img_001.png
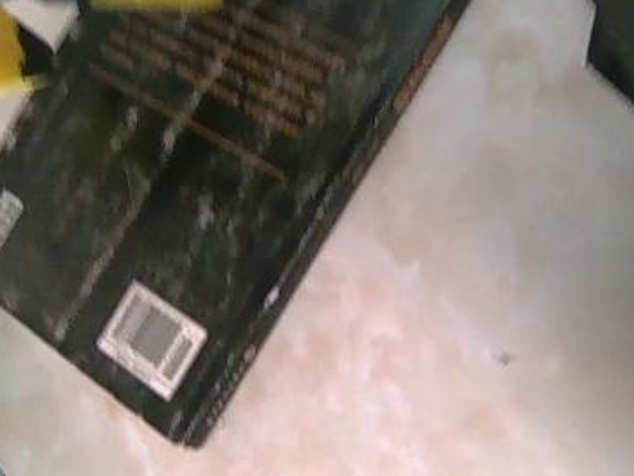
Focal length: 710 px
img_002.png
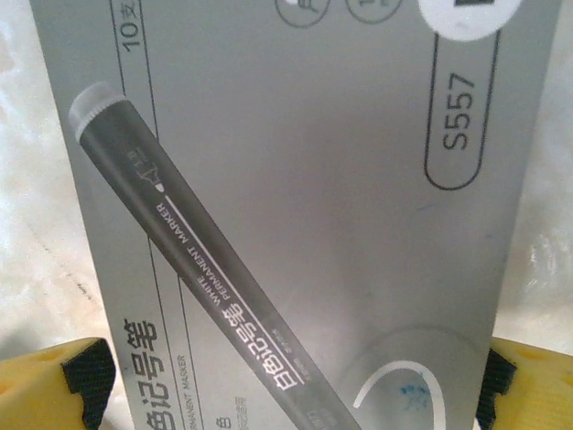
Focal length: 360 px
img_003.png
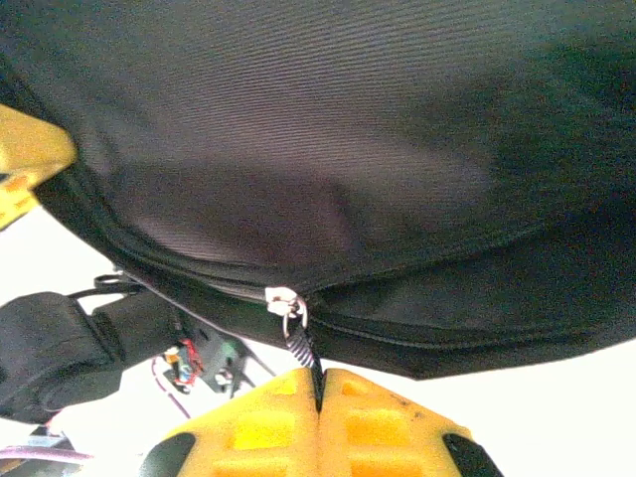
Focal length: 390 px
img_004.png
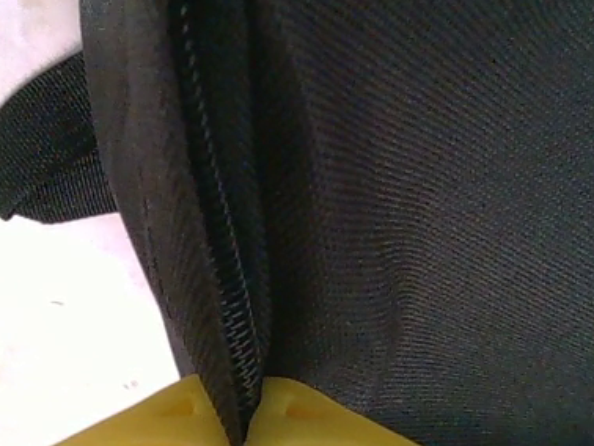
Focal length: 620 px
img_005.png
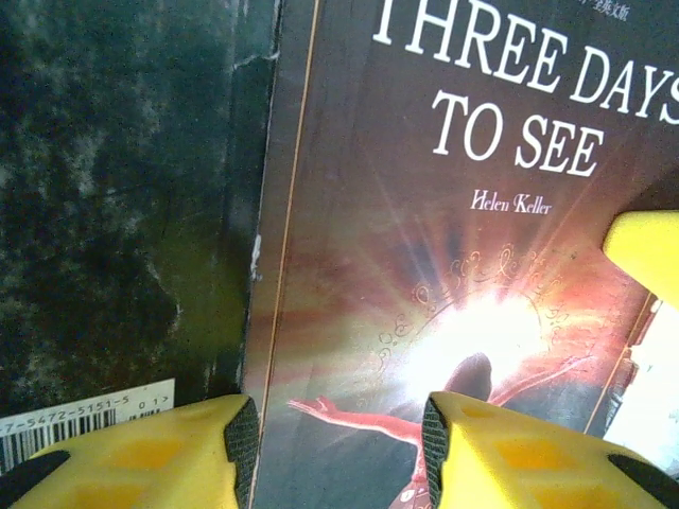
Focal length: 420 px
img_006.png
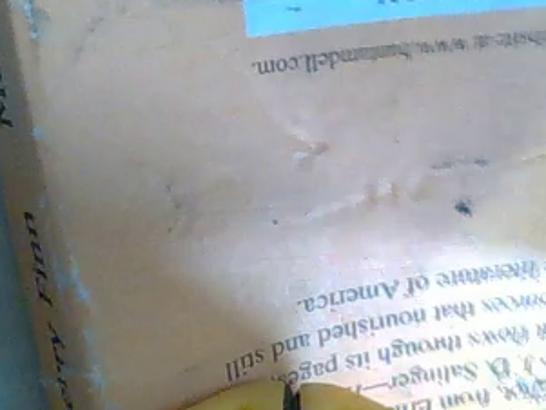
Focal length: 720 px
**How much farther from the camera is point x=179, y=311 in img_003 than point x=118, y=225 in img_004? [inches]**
6.4 inches

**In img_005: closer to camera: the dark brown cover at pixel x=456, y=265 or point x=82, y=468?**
Point x=82, y=468

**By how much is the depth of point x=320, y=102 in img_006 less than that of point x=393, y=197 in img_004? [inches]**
3.5 inches

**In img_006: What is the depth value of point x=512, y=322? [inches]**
Approximately 3.9 inches

